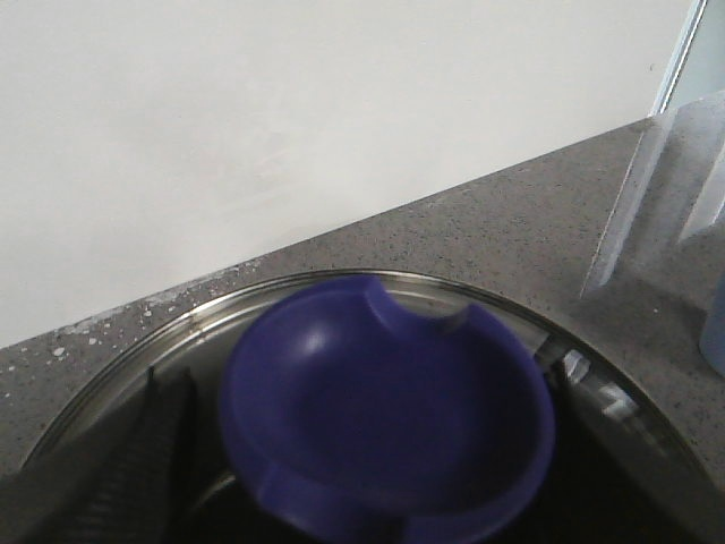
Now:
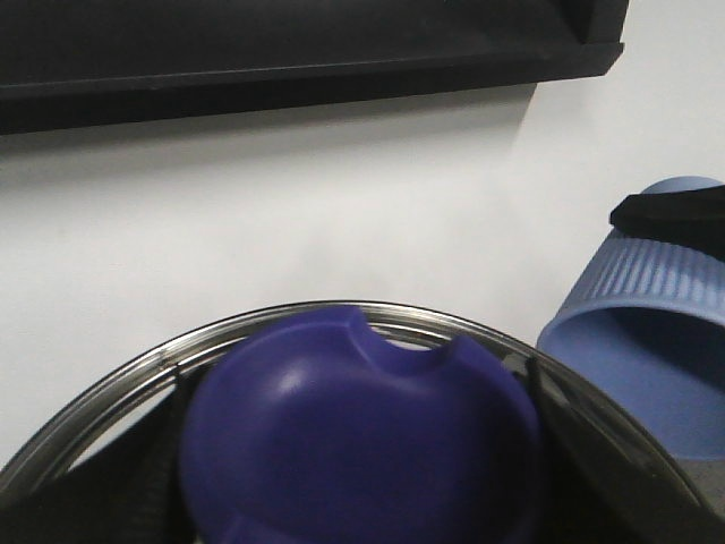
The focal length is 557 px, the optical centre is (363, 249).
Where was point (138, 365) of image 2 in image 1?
moved
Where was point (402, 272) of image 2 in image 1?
[244, 78]
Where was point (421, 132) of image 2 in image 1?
out of view
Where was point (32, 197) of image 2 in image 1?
out of view
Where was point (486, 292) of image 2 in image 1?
[365, 116]
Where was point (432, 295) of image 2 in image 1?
[291, 114]
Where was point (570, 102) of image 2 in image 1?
out of view
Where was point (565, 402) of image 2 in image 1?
on the gripper
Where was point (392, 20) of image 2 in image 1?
out of view
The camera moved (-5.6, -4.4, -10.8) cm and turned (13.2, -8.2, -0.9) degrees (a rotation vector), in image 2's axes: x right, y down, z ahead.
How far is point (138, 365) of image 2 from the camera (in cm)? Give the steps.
Match in image 1: it moved, so can't triangulate
Depth ≈ 16.1 cm
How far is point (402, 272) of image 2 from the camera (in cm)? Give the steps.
Match in image 1: (244, 78)
Lens distortion: small
With the camera's turn undone = (244, 78) rotated by (-13.2, 8.2, 0.9) degrees = (330, 212)
Shift in x = 330 - 402 = -72 px
Pixels from centre = 330 - 363 = -33 px
Depth = (focal length × move right - pixels from centre × move ahead) / shift = (557 × (-5.6) - (-33) × (-10.8)) / (-72) = (-3119.2 - 356.4) / (-72) = -3475.6 / (-72) = 48.3 cm
